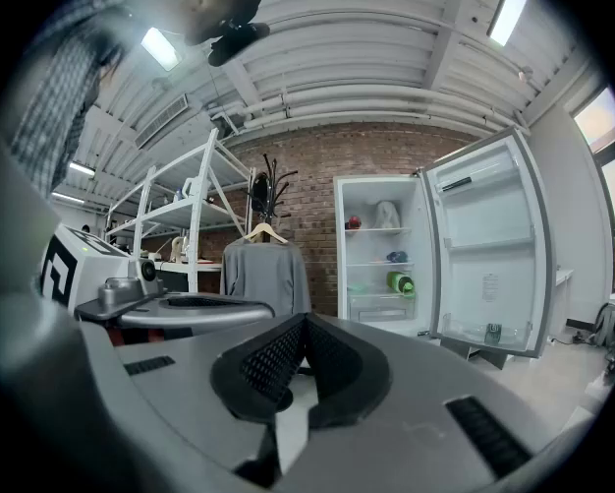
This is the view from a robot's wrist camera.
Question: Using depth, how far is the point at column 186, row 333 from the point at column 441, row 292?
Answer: That's roughly 31.0 inches.

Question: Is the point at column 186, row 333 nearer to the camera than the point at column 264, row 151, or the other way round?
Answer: The point at column 186, row 333 sits closer.

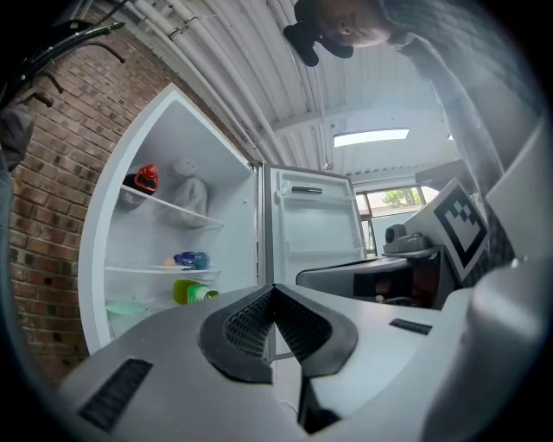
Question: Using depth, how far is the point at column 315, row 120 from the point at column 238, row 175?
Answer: That's roughly 59.2 inches.

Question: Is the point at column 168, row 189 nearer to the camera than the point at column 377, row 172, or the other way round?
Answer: The point at column 168, row 189 sits closer.

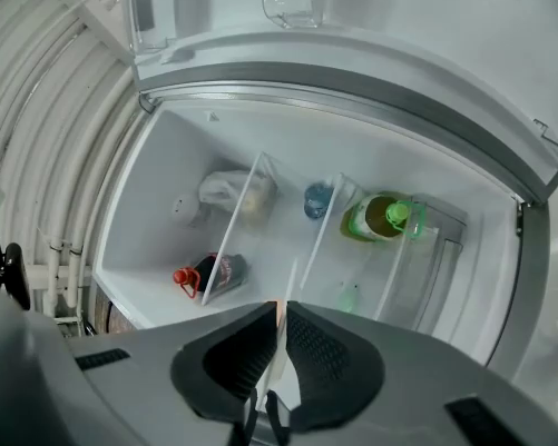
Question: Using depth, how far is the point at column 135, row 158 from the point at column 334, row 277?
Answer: That's roughly 20.6 inches.

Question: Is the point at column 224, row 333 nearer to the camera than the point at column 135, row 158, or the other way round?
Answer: The point at column 224, row 333 sits closer.

